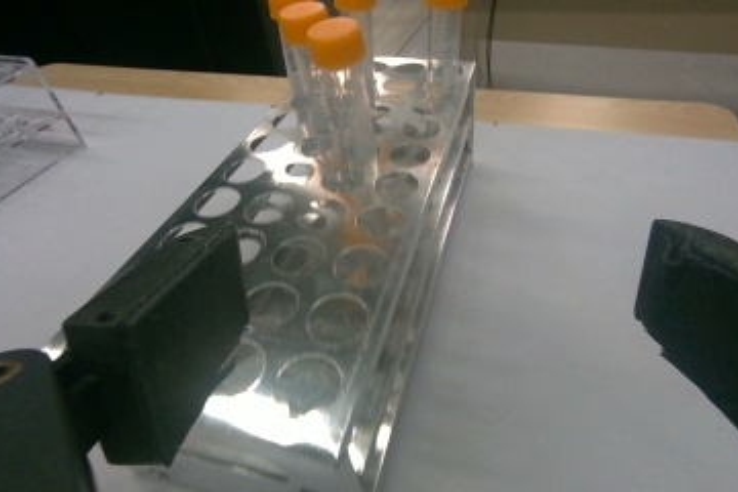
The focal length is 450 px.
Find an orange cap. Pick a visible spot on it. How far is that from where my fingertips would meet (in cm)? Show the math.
Where the fingertips would meet: at (444, 272), depth ≈ 11.2 cm
Orange cap: at (335, 37), depth ≈ 16.0 cm
Ahead = object depth - fingertip depth = 16.0 - 11.2 = 4.8 cm
Right of the fingertips ≈ -3.6 cm
Down from the fingertips ≈ -8.2 cm
Straight-line distance = sqrt(ahead^2 + right^2 + down^2) = sqrt(4.8^2 + (-3.6)^2 + (-8.2)^2) = 10.2 cm
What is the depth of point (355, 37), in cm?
16.4
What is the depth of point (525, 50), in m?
2.148
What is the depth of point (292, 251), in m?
0.161
